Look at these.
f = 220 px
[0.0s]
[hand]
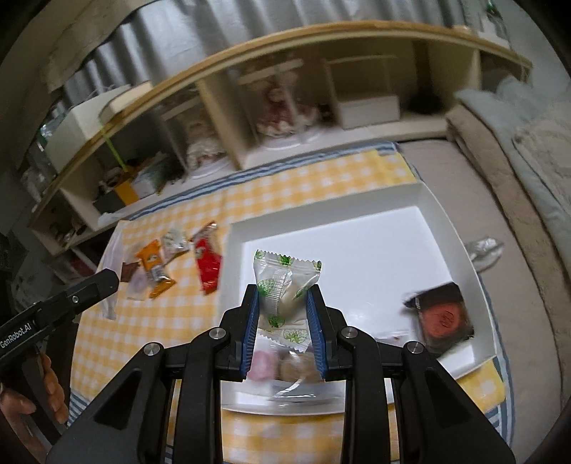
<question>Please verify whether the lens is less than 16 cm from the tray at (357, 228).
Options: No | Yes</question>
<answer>No</answer>
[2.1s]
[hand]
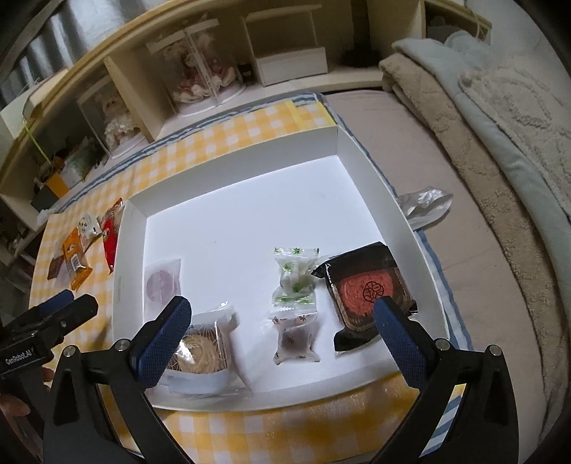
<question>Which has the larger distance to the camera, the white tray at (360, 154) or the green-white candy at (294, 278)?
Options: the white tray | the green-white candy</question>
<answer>the white tray</answer>
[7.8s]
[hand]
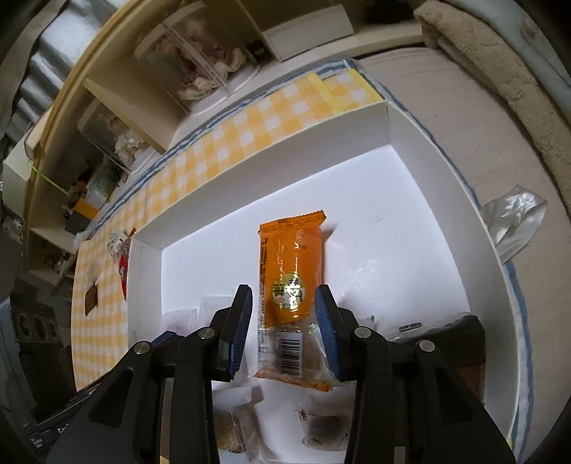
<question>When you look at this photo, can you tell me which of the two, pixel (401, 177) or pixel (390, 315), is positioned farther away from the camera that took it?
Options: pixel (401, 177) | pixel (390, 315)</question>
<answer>pixel (401, 177)</answer>
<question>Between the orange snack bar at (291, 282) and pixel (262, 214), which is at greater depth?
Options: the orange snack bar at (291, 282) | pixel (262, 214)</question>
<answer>pixel (262, 214)</answer>
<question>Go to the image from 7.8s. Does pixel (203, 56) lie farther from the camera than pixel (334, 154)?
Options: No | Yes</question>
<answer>Yes</answer>
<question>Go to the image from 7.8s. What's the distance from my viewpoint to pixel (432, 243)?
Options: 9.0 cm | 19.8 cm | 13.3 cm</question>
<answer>13.3 cm</answer>
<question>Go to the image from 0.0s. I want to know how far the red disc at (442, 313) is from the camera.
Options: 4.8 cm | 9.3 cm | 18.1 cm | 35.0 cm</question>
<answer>18.1 cm</answer>
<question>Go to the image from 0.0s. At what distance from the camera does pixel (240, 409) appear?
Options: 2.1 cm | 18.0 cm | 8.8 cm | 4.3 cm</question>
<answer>18.0 cm</answer>
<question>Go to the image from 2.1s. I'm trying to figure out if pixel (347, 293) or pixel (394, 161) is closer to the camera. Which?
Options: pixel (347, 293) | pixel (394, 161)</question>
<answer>pixel (347, 293)</answer>
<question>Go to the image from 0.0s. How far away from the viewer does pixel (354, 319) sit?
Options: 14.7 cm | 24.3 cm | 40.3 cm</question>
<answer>24.3 cm</answer>
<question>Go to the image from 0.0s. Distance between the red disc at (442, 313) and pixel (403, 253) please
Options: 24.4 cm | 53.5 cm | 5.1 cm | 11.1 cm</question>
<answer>11.1 cm</answer>
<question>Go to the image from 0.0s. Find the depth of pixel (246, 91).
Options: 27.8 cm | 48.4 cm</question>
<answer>48.4 cm</answer>
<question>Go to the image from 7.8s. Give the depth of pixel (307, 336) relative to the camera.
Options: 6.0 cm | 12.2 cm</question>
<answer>12.2 cm</answer>
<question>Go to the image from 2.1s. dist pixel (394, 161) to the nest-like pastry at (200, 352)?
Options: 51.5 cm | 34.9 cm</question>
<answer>34.9 cm</answer>
